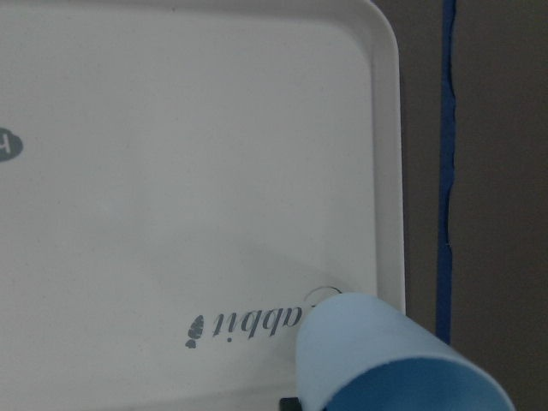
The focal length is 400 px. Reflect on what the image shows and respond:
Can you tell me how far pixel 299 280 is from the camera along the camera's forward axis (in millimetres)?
214

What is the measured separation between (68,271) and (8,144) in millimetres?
66

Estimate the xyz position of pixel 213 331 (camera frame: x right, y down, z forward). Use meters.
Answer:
(-0.031, 0.063, 0.202)

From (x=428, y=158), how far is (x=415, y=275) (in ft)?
0.23

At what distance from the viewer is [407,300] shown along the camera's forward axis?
9.16 inches

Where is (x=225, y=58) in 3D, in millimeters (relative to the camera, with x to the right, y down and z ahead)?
(-25, -76, 202)

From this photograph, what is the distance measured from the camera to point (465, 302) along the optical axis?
0.24m

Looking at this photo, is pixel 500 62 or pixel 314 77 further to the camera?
pixel 500 62

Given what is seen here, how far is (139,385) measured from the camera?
0.20 meters

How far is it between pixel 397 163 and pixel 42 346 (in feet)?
0.67

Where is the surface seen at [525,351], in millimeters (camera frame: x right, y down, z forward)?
(158, 91, 250)

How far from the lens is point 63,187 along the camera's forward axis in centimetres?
19.2

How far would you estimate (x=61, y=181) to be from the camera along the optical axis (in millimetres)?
192

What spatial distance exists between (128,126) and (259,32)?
3.23 inches

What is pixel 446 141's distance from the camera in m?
0.24

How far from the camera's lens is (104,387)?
19.2 centimetres

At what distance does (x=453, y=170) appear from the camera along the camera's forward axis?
0.24 m

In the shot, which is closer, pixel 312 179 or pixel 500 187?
pixel 312 179

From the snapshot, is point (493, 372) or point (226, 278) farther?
point (493, 372)

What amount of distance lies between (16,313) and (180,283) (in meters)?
0.08

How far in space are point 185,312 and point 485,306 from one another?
0.18 m
